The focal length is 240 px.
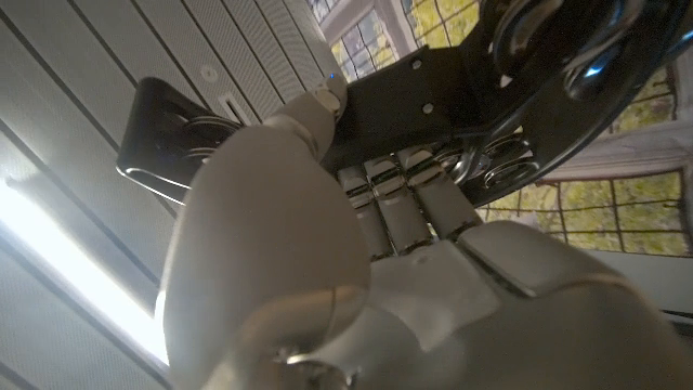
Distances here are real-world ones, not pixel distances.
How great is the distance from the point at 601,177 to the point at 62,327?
1031 mm

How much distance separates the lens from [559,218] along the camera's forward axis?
1.874 feet

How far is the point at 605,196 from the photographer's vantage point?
498 millimetres

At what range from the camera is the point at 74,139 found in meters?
0.436

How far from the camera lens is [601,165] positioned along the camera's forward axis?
486 millimetres

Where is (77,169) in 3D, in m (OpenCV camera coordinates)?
(-0.476, -0.053, 0.435)

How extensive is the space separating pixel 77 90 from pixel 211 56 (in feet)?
0.850

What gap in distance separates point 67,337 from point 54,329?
2.2cm

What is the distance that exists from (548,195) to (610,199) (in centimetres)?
9.7

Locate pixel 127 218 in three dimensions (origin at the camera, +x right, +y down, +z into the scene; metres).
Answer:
(-0.415, 0.030, 0.468)

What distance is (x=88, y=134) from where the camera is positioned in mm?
448

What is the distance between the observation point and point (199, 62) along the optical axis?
569 mm

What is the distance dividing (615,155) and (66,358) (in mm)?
1049

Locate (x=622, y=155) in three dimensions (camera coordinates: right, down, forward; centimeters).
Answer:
(54.0, -8.1, 46.3)

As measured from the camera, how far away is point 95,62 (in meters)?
0.463

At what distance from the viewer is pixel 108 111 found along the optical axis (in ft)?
1.536

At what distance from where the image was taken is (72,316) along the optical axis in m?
0.411
